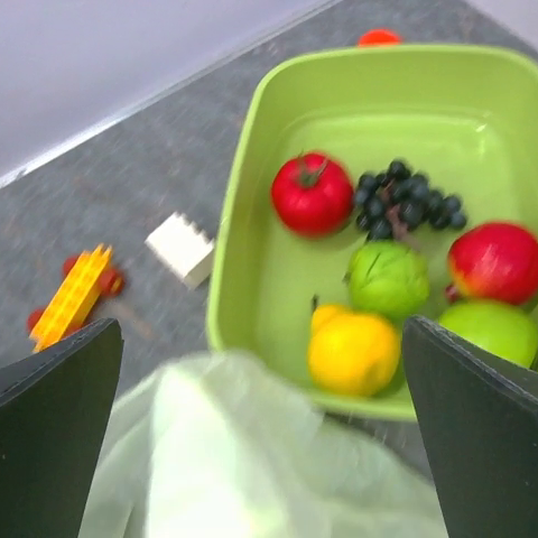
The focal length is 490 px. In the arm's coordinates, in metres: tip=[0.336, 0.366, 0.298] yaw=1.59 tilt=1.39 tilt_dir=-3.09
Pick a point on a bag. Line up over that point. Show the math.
Bag: at (226, 464)
Spot straight below the gripper: (306, 439)
Offset right in the image ~ -0.031 m
Offset up in the image ~ -0.028 m
Image right, in the arm's axes = (cos(yaw), sin(yaw)) = (cos(1.59), sin(1.59)) = (-0.019, 1.000)
Image up, in the arm's axes = (-sin(yaw), cos(yaw)) = (-1.000, -0.019)
Move = offset right * image right + offset up * image up = -0.031 * (-0.019, 1.000) + (-0.028) * (-1.000, -0.019) = (0.029, -0.030) m
Goal = tip + move = (0.336, 0.366) + (0.029, -0.030) = (0.365, 0.336) m
Length of the move = sqrt(0.029**2 + (-0.030)**2) = 0.042 m
Lined up before the move (within 0.02 m)? 0.042 >= 0.02, so no
